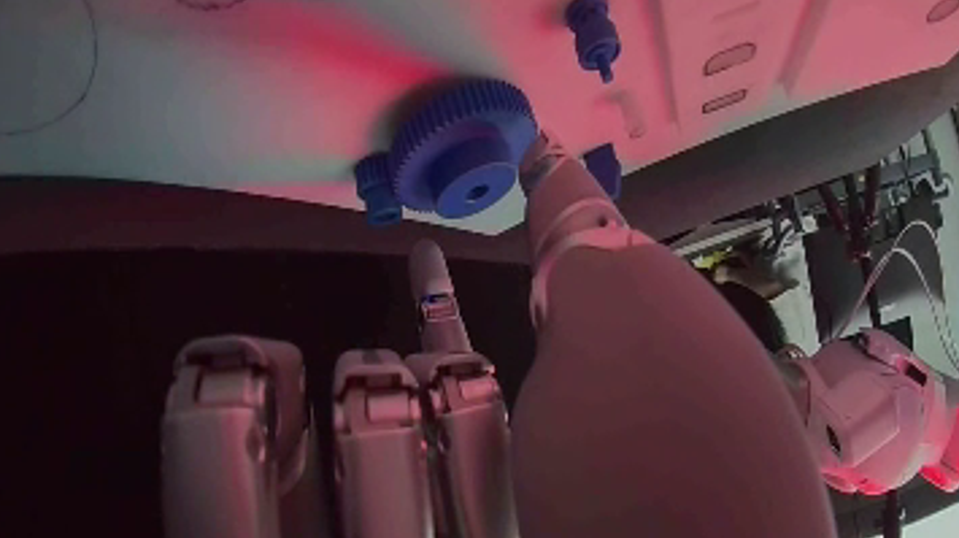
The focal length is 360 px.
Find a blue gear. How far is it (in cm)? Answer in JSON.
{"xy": [460, 152], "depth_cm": 12.3}
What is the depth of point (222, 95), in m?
0.08
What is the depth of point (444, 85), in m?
0.12
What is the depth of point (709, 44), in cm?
11.1
